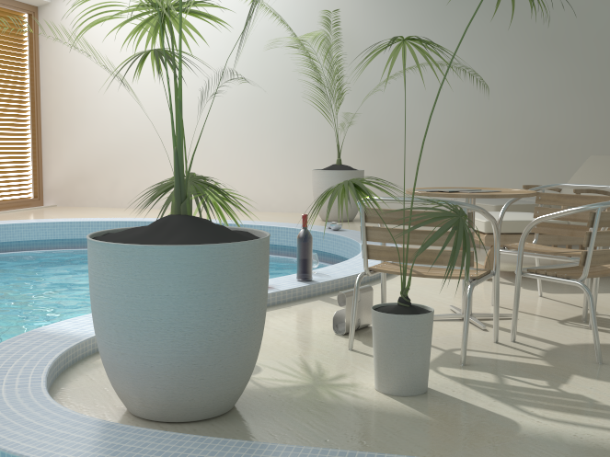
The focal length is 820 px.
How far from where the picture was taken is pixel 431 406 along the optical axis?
3055mm

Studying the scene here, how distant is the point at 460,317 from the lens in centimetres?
456

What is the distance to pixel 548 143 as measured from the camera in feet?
34.5

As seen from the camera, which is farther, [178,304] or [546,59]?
[546,59]

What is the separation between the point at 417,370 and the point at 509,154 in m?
7.95

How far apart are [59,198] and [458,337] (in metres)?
9.47

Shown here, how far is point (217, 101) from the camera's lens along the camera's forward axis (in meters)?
11.6

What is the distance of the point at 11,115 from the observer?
1203 centimetres

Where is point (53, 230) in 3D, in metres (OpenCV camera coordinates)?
(-2.87, 0.02, 9.23)

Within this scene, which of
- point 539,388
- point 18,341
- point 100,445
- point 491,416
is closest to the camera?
point 100,445

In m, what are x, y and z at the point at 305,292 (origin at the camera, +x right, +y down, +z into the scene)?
(0.00, 0.41, 5.16)

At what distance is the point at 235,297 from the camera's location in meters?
2.75

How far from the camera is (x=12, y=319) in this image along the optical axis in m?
5.64

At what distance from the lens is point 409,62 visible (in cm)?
1086

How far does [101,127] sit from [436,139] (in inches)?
195

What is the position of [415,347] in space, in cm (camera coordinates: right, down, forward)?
(42, 46, 315)

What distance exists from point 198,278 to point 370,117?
8.66 meters

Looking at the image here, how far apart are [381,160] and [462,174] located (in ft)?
3.58

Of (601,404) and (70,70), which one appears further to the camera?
(70,70)

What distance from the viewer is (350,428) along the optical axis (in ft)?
9.24

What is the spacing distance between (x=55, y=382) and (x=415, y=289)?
9.31 ft

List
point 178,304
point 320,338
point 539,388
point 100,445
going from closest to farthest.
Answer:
point 100,445, point 178,304, point 539,388, point 320,338

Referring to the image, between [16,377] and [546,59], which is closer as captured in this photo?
[16,377]
